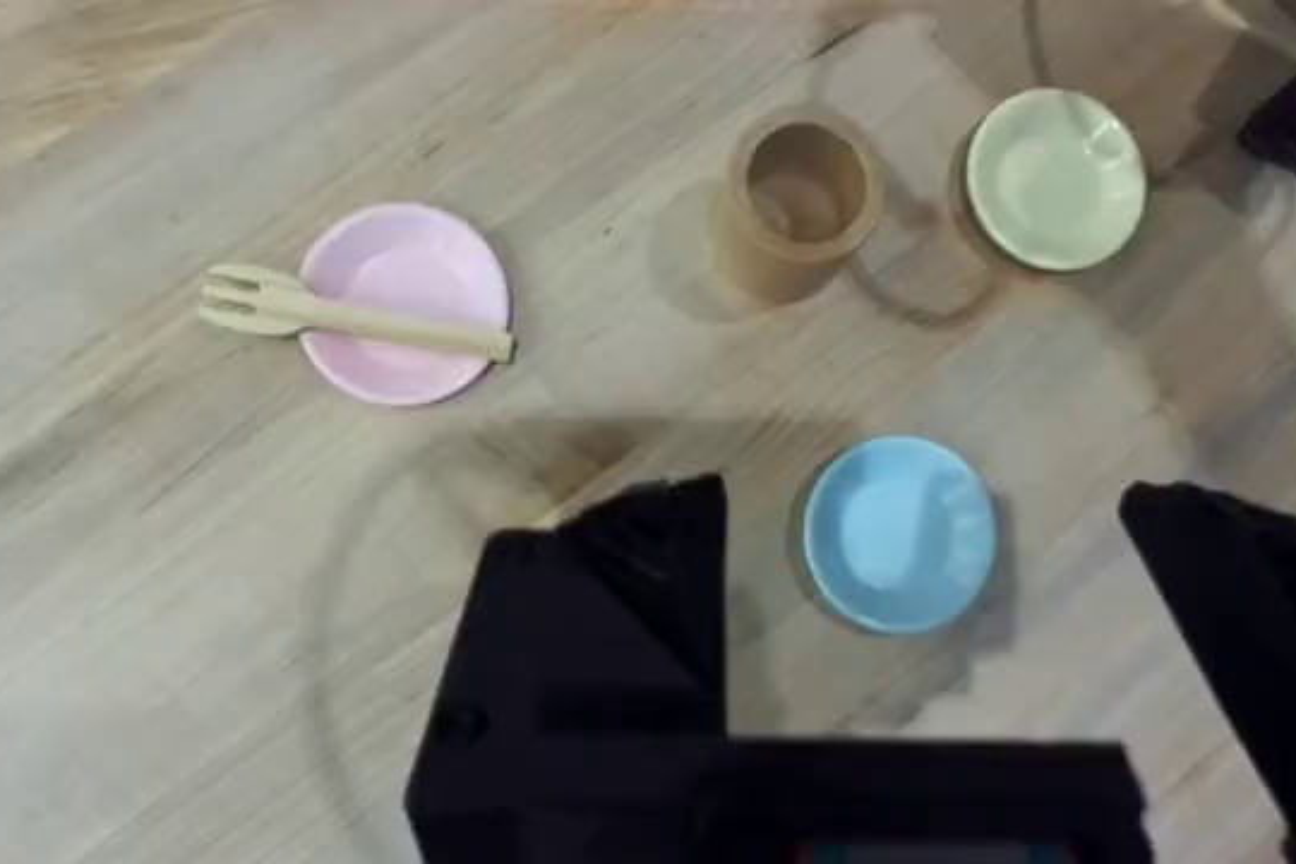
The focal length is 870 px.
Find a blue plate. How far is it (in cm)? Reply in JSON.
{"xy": [903, 529], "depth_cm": 35.8}
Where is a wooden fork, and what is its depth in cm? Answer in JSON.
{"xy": [356, 318], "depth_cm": 32.7}
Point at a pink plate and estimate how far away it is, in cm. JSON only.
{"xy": [404, 298], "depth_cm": 34.2}
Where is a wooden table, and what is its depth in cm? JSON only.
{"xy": [164, 603], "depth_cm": 32.6}
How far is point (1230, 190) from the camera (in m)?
0.395
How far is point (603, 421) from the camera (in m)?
0.352
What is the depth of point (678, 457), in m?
0.354
